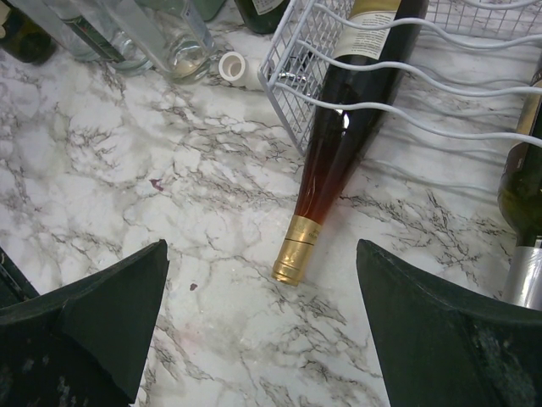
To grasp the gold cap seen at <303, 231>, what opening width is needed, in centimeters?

2.7 centimeters

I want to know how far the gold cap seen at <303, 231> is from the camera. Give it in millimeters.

306 millimeters

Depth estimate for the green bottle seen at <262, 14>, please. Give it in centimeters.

42.0 centimeters

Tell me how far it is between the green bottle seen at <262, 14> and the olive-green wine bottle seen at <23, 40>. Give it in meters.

0.414 meters

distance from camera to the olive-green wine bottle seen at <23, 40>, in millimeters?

538 millimeters

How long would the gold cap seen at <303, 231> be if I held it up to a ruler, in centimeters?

6.2 centimeters

